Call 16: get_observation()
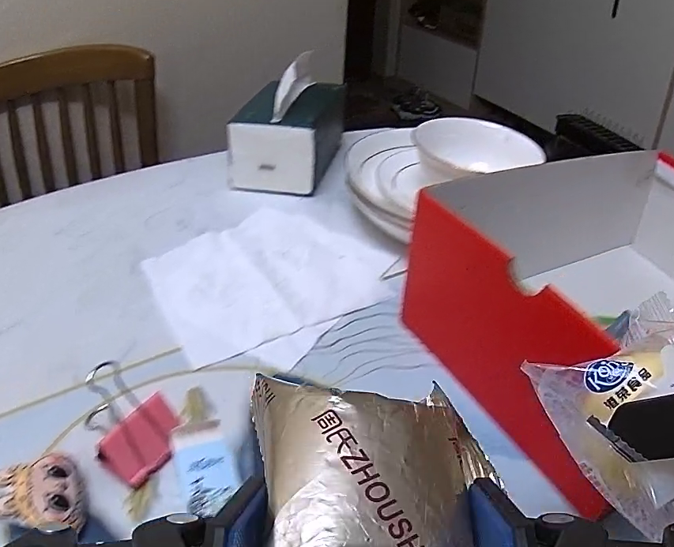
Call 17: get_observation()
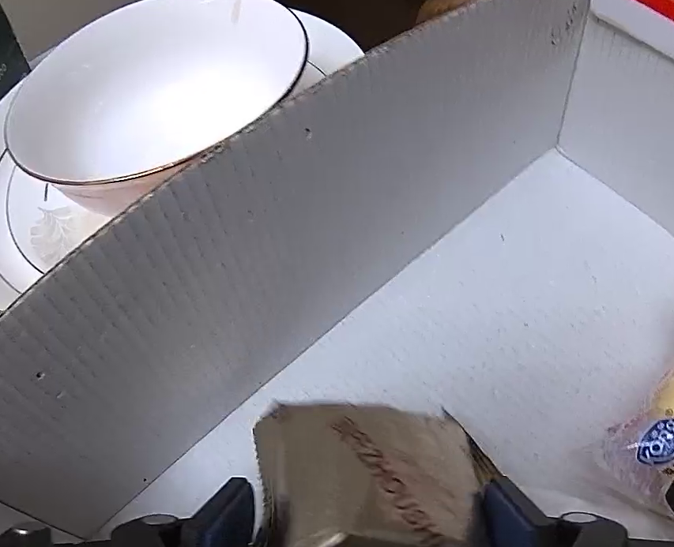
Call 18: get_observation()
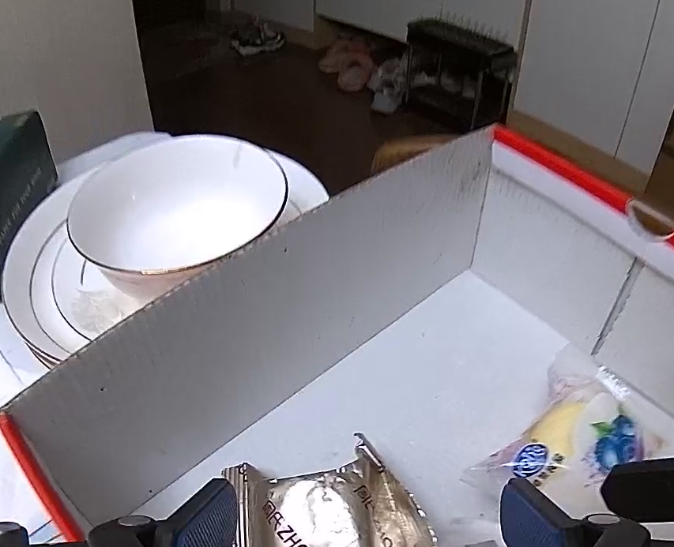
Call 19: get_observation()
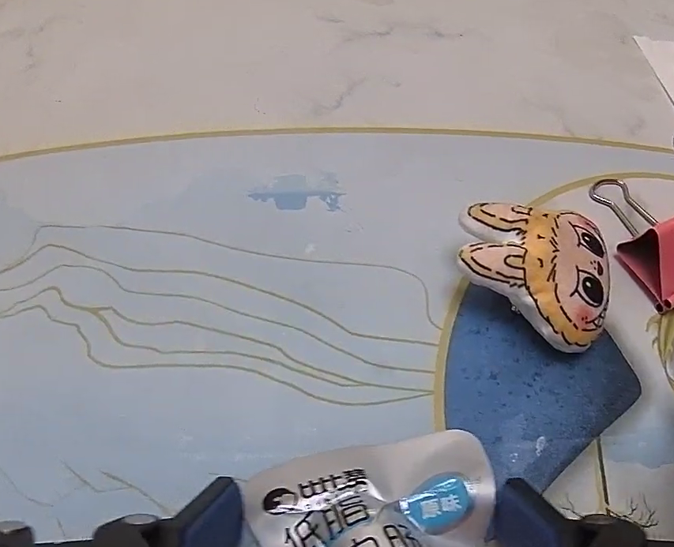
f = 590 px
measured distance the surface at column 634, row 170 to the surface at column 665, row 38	17.1 cm
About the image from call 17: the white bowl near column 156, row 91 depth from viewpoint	23.3 cm
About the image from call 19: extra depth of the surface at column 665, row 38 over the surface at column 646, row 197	10.1 cm
